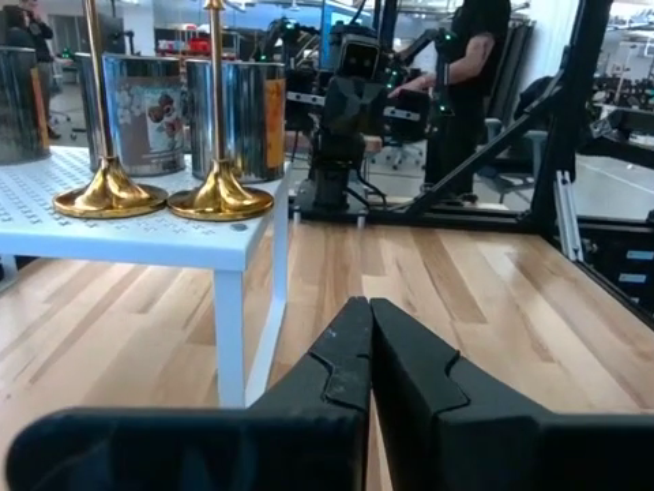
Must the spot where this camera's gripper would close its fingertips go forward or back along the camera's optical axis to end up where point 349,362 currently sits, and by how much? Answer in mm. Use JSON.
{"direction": "back", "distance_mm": 37}

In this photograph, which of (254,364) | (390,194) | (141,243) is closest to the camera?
(141,243)

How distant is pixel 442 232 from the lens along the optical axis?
0.717m

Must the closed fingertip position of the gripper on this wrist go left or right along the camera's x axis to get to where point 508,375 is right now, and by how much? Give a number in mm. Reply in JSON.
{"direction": "right", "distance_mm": 150}

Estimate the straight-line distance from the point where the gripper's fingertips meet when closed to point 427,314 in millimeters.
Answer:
385

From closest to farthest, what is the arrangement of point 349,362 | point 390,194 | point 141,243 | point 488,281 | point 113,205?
point 349,362 → point 141,243 → point 113,205 → point 488,281 → point 390,194

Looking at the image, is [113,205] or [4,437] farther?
[4,437]

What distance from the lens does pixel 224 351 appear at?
0.851ft

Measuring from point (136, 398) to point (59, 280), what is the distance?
25.3 centimetres

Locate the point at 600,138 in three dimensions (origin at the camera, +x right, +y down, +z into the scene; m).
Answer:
(0.523, -0.205, 0.838)

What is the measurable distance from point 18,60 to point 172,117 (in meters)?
0.134

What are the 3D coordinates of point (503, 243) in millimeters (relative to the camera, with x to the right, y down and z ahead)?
(275, -3, 686)

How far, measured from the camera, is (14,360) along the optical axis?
375 millimetres

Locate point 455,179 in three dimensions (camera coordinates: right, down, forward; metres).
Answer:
(0.220, -0.113, 0.756)

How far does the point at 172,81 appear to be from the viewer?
1.140ft

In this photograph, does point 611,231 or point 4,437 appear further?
point 611,231

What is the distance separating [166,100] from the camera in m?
0.348

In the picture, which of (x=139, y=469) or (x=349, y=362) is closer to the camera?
(x=139, y=469)

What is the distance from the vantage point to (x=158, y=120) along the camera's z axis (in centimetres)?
34.8

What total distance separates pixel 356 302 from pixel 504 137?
719mm

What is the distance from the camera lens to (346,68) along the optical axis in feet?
1.897

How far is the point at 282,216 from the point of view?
461mm

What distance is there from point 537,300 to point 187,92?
0.439m

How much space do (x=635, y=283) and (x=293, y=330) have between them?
2.242 feet

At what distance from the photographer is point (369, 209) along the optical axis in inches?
29.71

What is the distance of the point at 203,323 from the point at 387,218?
404 mm

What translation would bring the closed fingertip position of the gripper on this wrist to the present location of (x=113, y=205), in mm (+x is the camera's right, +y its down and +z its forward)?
(-139, -44, 156)
